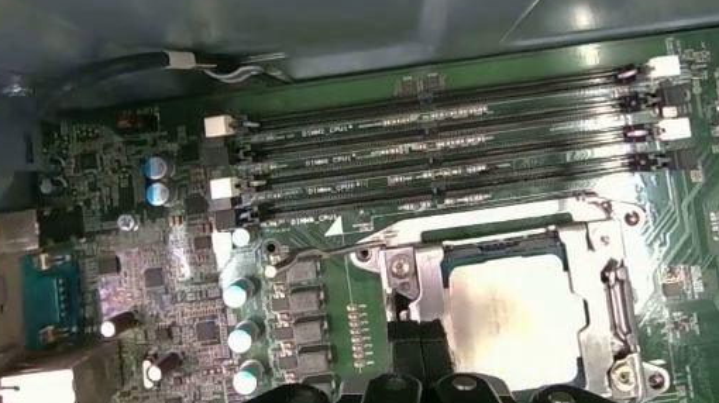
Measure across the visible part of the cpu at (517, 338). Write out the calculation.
Real size ≈ 4.3 cm
Endpoints: (504, 258), (526, 388)
Size in the image = √((526 − 504)² + (388 − 258)²) = 132 px
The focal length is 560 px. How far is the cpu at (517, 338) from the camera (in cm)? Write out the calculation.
Depth = focal length × real size / size in the image = 560 × 4.3 / 132 = 18.2 cm
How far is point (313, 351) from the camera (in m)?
0.187
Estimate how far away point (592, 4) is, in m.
0.151
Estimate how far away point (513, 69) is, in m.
0.197
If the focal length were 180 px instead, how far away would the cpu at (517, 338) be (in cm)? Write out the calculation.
Depth = focal length × real size / size in the image = 180 × 4.3 / 132 = 5.9 cm
